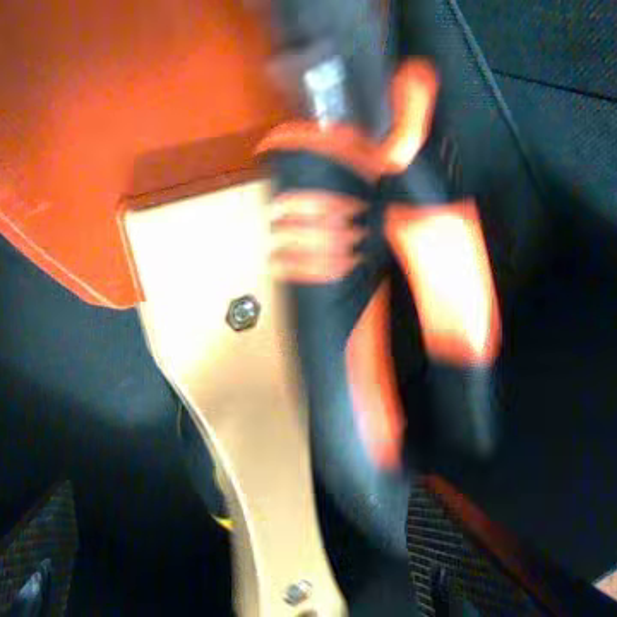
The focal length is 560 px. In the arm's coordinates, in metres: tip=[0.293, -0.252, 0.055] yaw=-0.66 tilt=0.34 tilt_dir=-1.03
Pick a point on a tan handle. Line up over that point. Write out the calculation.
Tan handle: pixel (252, 395)
Going straight down, the gripper lands at: (203, 413)
Offset right in the image ≈ 0.012 m
Offset up in the image ≈ 0.001 m
Image right, in the arm's axes = (cos(yaw), sin(yaw)) = (cos(-0.66), sin(-0.66)) = (0.790, -0.613)
Image up, in the arm's axes = (-sin(yaw), cos(yaw)) = (0.613, 0.790)
Move = offset right × image right + offset up × image up = 0.012 × (0.790, -0.613) + 0.001 × (0.613, 0.790) = (0.010, -0.007) m
Goal = tip + move = (0.293, -0.252) + (0.010, -0.007) = (0.303, -0.259) m
Length of the move = √(0.010² + (-0.007)²) = 0.012 m
Lined up already (within 0.02 m)? 0.012 < 0.02, so yes
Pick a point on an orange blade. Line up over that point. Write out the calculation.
Orange blade: pixel (91, 120)
Going straight down, the gripper lands at: (203, 413)
Offset right in the image ≈ -0.012 m
Offset up in the image ≈ 0.055 m
Image right, in the arm's axes = (cos(yaw), sin(yaw)) = (cos(-0.66), sin(-0.66)) = (0.790, -0.613)
Image up, in the arm's axes = (-sin(yaw), cos(yaw)) = (0.613, 0.790)
Move = offset right × image right + offset up × image up = -0.012 × (0.790, -0.613) + 0.055 × (0.613, 0.790) = (0.024, 0.051) m
Goal = tip + move = (0.293, -0.252) + (0.024, 0.051) = (0.317, -0.201) m
Length of the move = √(0.024² + 0.051²) = 0.056 m
Lined up already (within 0.02 m)? 0.056 ≥ 0.02, so no
